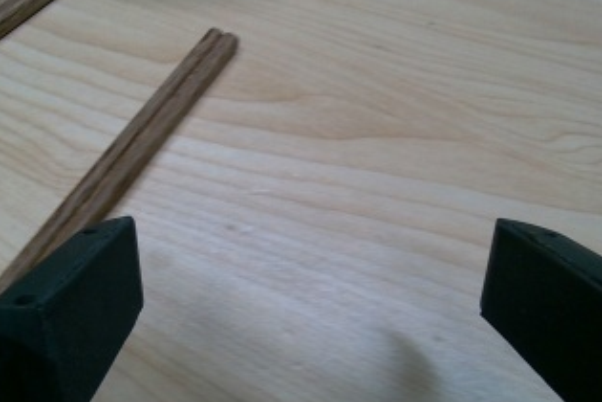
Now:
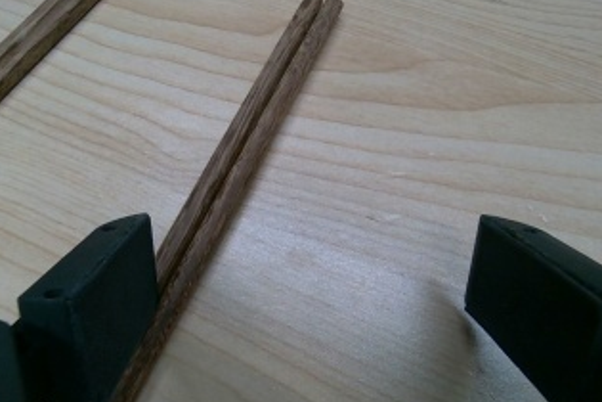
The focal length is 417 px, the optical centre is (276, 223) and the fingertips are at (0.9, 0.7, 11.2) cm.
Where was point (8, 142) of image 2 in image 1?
out of view
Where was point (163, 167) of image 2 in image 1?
[51, 174]
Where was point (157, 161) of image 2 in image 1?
[47, 168]
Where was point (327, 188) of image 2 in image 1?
[195, 200]
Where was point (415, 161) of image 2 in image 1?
[280, 181]
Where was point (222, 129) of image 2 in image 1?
[109, 142]
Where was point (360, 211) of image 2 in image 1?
[221, 222]
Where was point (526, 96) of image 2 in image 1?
[389, 131]
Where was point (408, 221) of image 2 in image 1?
[262, 232]
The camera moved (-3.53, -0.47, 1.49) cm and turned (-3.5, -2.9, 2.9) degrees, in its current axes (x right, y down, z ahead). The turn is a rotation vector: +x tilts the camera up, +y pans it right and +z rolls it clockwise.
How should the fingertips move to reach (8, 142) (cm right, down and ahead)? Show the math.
In image 1: out of view, so can't triangulate
Depth by eye ≈ 13.4 cm
Right of the camera = (x - centre x) * depth / focal length = (8 - 276) * 13.4 / 417 = -8.6 cm
Down from the camera = (y - centre y) * depth / focal length = (142 - 223) * 13.4 / 417 = -2.6 cm
From the fingertips = (right, down, depth) - fingertips = (-8.6, -2.6, 13.4) - (0.9, 0.7, 11.2) = (-9.5, -3.3, 2.2) cm
Between the fingers? no
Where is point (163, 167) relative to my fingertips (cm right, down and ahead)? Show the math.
In image 1: (51, 174)
Lens distortion: small
Without the rotation = (51, 174) rotated by (3.5, 2.9, -2.9) degrees = (73, 160)
Shift in x = 73 - 163 = -90 px
Pixels from centre = 73 - 276 = -203 px
Depth = (focal length * move right - pixels from centre * move ahead) / shift = (417 * (-3.53) - (-203) * 1.49) / (-90) = (-1472.01 - (-302.47)) / (-90) = -1169.54 / (-90) = 13.0 cm
Right of the camera = (x - centre x) * depth / focal length = (163 - 276) * 13.0 / 417 = -3.5 cm
Down from the camera = (y - centre y) * depth / focal length = (167 - 223) * 13.0 / 417 = -1.7 cm
From the fingertips = (right, down, depth) - fingertips = (-3.5, -1.7, 13.0) - (0.9, 0.7, 11.2) = (-4.4, -2.4, 1.8) cm
Between the fingers? no
